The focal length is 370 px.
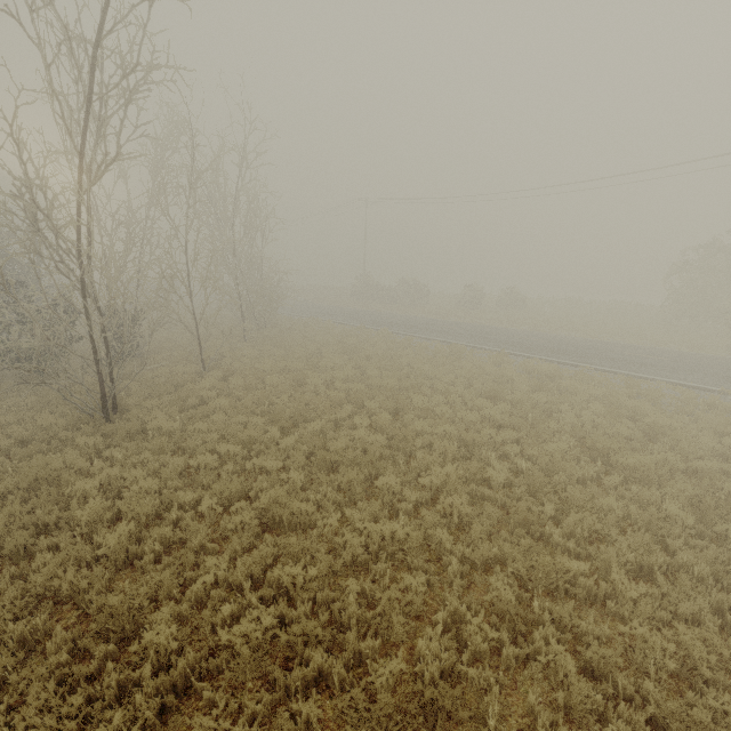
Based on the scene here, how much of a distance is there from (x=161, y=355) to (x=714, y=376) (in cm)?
2446

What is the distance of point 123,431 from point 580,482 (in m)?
11.6

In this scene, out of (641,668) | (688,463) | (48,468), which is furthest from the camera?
(688,463)

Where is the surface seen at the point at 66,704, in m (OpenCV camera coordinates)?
(-3.17, 3.60, 3.88)

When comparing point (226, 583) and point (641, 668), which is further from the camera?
point (226, 583)

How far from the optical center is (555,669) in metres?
4.45

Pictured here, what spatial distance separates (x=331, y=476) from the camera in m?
8.17

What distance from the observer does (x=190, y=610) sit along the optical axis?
525 cm

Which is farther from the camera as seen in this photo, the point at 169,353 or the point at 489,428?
the point at 169,353

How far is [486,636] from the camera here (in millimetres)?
4758

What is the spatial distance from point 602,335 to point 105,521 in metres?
28.7

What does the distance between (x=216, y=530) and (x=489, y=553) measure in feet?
16.2

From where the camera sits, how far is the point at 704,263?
25.1 meters

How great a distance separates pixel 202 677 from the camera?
14.6 ft

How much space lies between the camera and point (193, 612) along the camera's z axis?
5.22 m

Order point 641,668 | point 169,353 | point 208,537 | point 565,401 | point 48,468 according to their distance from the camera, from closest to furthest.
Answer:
point 641,668 → point 208,537 → point 48,468 → point 565,401 → point 169,353

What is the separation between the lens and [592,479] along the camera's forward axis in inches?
333

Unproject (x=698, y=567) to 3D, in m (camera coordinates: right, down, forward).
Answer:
(5.17, 3.13, 5.67)

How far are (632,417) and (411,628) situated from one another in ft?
34.6

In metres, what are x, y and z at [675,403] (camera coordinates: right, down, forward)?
(10.75, 1.33, 12.67)

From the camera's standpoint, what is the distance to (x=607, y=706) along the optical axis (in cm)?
420

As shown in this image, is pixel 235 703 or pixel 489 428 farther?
pixel 489 428
